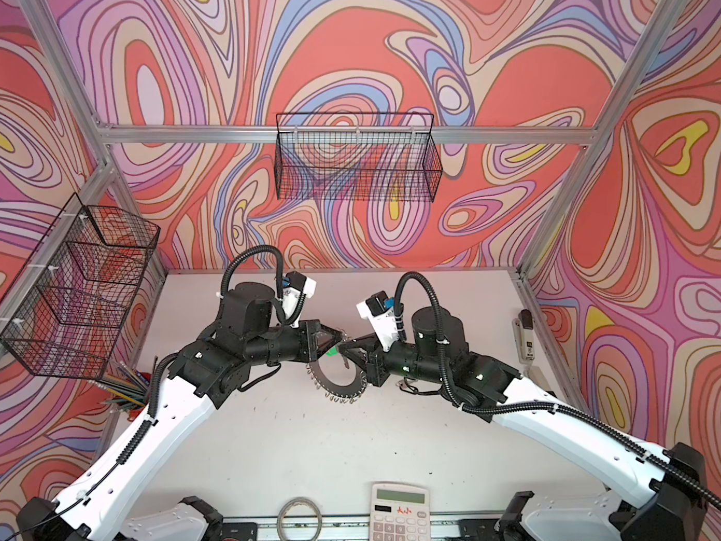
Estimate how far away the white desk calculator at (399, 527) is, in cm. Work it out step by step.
True size ≈ 12.2 cm
Edge pixels: (368, 527), (430, 527)
Apparent size = 430 - 368 = 62 px
Focal length ≈ 380 px
Distance from the camera = focal length * true size / apparent size = 380 * 12.2 / 62 = 74.8 cm
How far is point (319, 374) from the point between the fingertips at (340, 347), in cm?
8.8
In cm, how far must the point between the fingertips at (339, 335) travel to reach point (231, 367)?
23.6
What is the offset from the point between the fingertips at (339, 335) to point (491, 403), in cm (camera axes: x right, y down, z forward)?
19.9, 8.0, -16.9
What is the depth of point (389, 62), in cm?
83.5
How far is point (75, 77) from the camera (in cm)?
81.7
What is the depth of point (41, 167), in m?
0.755
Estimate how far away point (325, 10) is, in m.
0.768
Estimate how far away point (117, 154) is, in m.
0.972
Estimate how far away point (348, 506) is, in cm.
78.7
